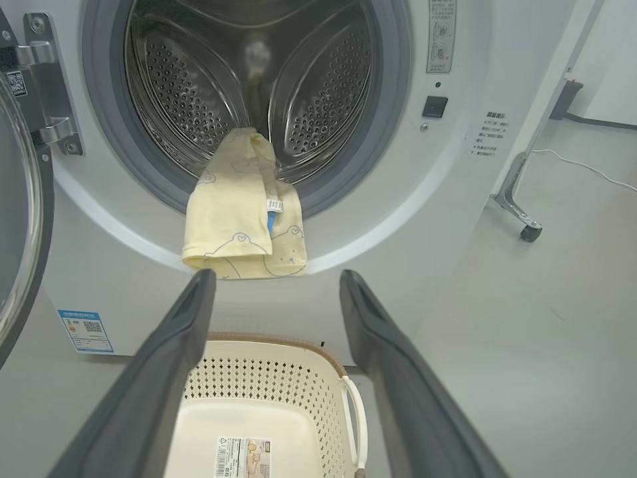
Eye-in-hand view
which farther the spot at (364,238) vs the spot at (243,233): the spot at (364,238)
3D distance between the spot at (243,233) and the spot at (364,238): 0.164 meters
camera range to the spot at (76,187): 0.357 meters
